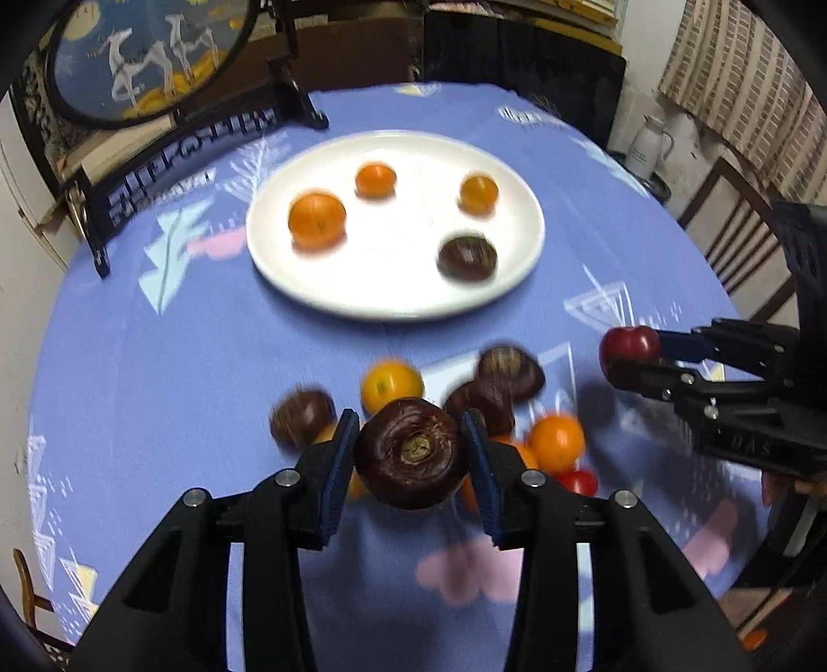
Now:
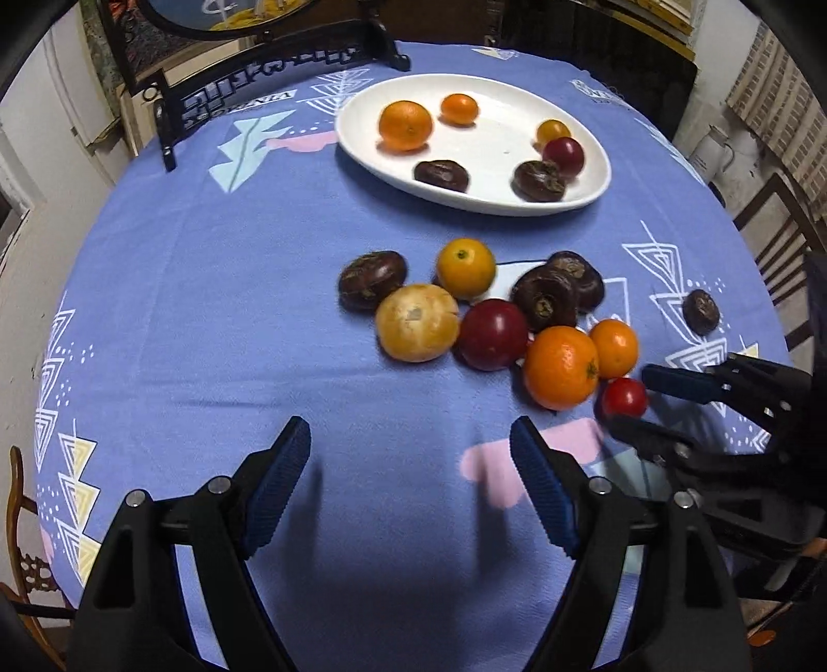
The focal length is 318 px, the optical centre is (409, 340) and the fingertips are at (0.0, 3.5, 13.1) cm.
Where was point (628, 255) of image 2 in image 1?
[571, 315]
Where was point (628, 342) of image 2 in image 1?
[570, 436]
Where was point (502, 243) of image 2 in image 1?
[429, 341]
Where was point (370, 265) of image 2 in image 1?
[294, 411]
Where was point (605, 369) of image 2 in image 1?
[548, 467]
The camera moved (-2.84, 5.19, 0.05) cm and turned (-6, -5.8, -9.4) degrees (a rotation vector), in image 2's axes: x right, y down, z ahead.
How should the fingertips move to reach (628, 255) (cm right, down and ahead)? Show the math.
Match in image 1: (571, 315)
Lens distortion: too large to triangulate
Depth by eye: about 21.4 cm
Right of the camera: about 18.5 cm
Down from the camera: about -7.2 cm
Offset = (right, down, depth) - fingertips = (18.5, -7.2, 21.4) - (0.0, 3.5, 13.1) = (18.5, -10.7, 8.3) cm
Between the fingers? no
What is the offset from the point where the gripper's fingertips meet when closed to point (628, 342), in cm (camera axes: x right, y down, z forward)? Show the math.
Match in image 1: (570, 436)
Lens distortion: too large to triangulate
Depth by eye: about 15.0 cm
Right of the camera: about 12.5 cm
Down from the camera: about 0.1 cm
Offset = (right, down, depth) - fingertips = (12.5, 0.1, 15.0) - (0.0, 3.5, 13.1) = (12.5, -3.4, 1.9) cm
Between the fingers? no
